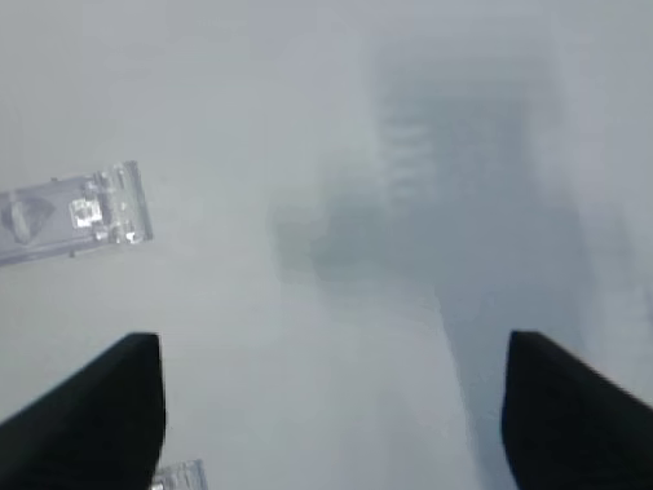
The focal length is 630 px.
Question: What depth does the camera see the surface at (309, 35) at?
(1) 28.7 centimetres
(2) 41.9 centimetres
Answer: 1

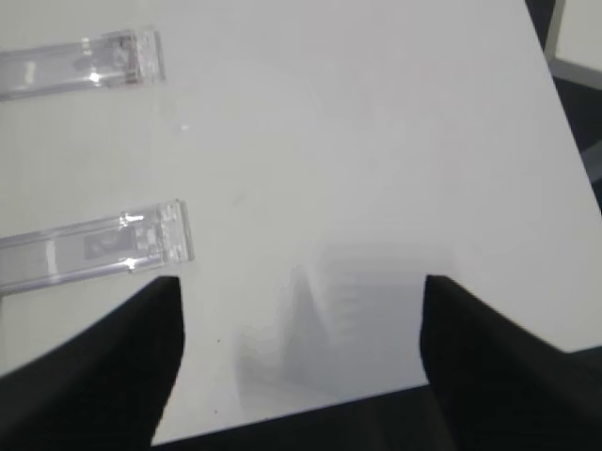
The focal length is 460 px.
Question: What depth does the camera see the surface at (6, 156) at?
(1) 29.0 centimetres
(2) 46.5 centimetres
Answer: 1

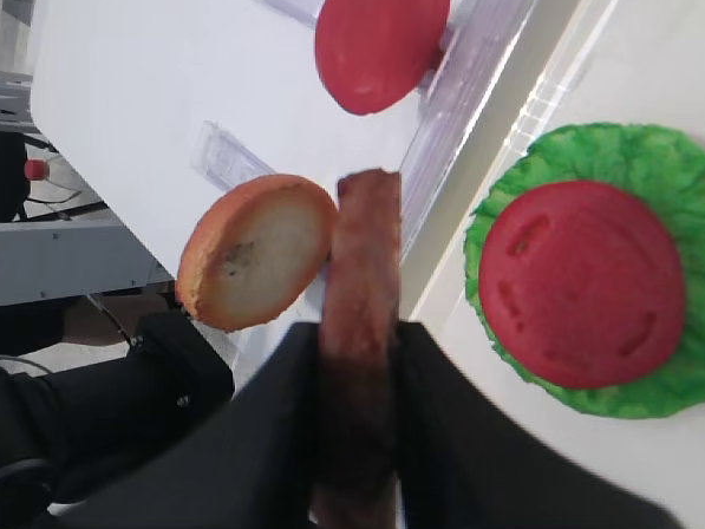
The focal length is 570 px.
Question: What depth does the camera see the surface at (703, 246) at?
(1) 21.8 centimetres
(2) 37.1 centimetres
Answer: 1

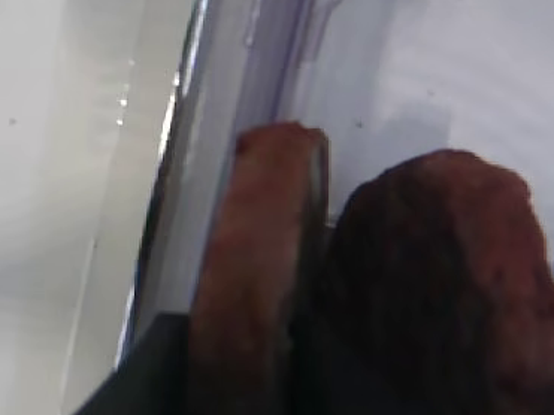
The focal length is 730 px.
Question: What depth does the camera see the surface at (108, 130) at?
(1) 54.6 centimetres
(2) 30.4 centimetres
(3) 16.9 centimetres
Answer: 3

